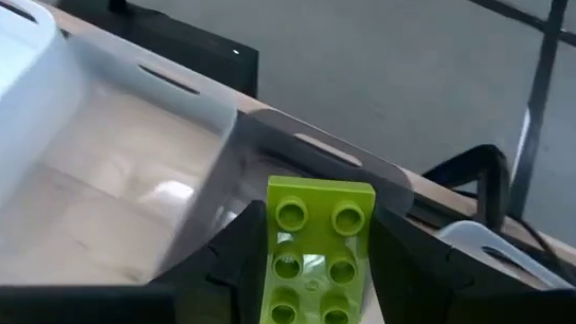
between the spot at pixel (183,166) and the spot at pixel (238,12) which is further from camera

The spot at pixel (238,12)

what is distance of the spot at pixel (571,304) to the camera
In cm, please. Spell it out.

Four centimetres

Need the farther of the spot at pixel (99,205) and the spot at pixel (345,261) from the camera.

The spot at pixel (99,205)

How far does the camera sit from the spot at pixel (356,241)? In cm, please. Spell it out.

Eleven centimetres

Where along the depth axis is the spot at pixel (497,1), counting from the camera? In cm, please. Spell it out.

One hundred sixty-six centimetres

